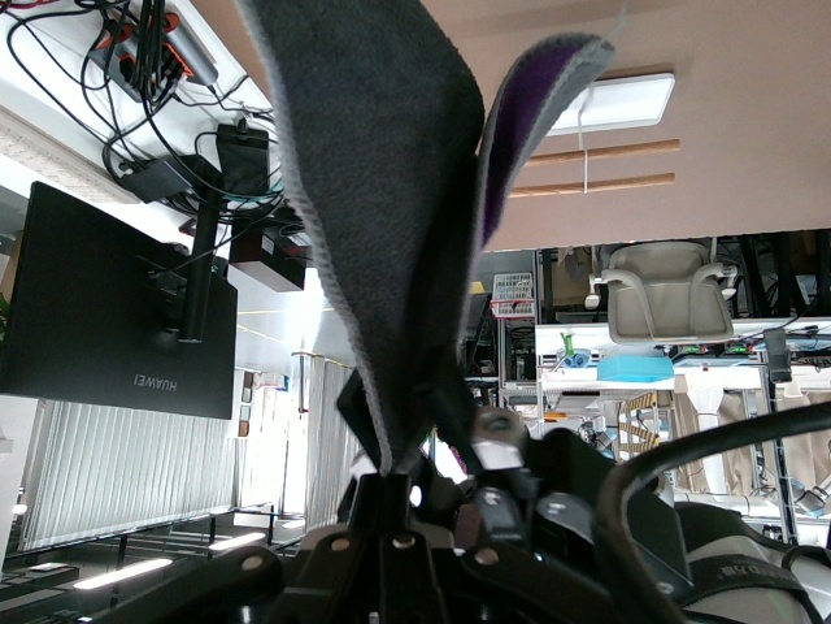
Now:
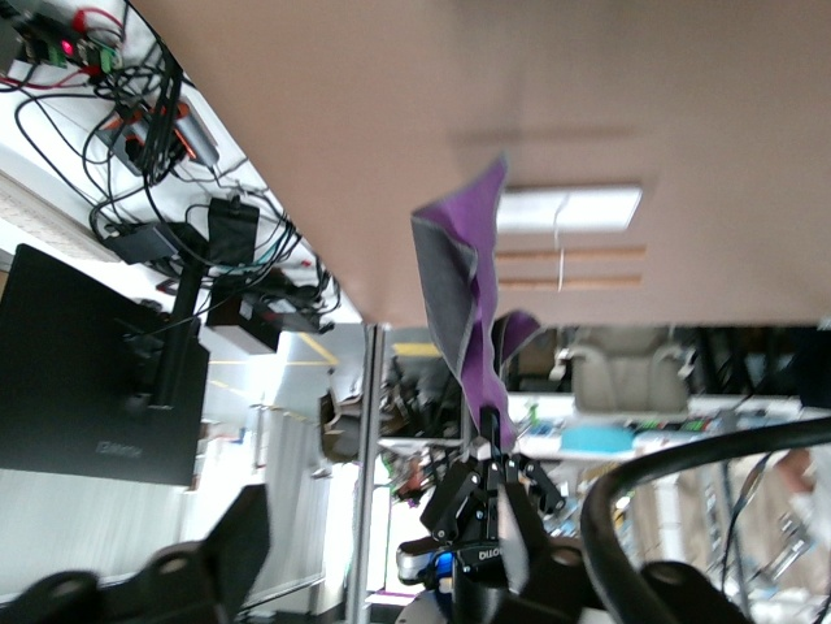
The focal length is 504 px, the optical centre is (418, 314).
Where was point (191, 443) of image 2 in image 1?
[226, 380]
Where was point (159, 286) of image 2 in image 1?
[181, 228]
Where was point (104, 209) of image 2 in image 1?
[115, 146]
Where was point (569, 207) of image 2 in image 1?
[594, 102]
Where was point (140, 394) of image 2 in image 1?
[170, 329]
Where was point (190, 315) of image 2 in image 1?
[210, 248]
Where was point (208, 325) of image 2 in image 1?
[232, 263]
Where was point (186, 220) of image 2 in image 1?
[196, 151]
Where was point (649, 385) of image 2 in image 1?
[690, 309]
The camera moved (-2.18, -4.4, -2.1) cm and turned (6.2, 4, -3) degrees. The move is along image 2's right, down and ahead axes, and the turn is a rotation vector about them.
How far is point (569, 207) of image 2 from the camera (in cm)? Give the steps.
Match in image 1: (594, 102)
Lens distortion: small
Corrected for the turn = (594, 102) rotated by (-6.2, -4, 3) degrees = (559, 175)
Parallax in y = 175 - 207 = -32 px
Pixels from centre = 175 - 314 = -139 px
Depth = (focal length × move down - pixels from centre × move ahead) / parallax = (504 × (-4.4) - (-139) × (-2.1)) / (-32) = (-2217.6 - 291.9) / (-32) = -2509.5 / (-32) = 78.4 cm
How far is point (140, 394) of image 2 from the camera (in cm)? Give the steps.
Match in image 1: (170, 329)
Lens distortion: small
Corrected for the turn = (170, 329) rotated by (-6.2, -4, 3) degrees = (121, 371)
Parallax in y = 371 - 394 = -23 px
Pixels from centre = 371 - 314 = 57 px
Depth = (focal length × move down - pixels from centre × move ahead) / parallax = (504 × (-4.4) - 57 × (-2.1)) / (-23) = (-2217.6 - (-119.7)) / (-23) = -2097.9 / (-23) = 91.2 cm
